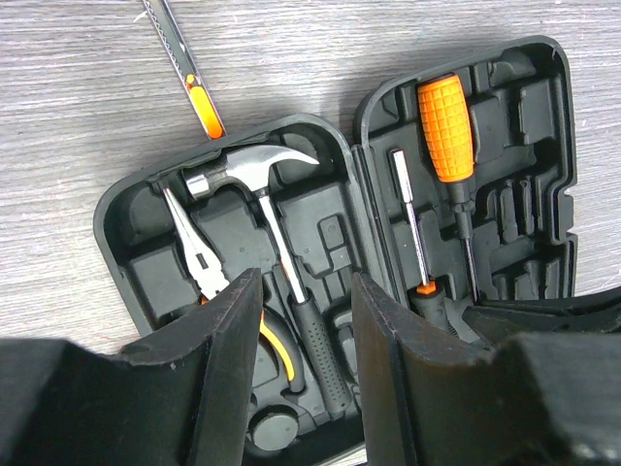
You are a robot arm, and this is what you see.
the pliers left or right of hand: Left.
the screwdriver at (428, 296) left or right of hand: Right.
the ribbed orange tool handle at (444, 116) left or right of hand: Right.
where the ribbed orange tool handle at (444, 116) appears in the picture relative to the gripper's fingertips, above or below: Above.
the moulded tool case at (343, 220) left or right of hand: Right.
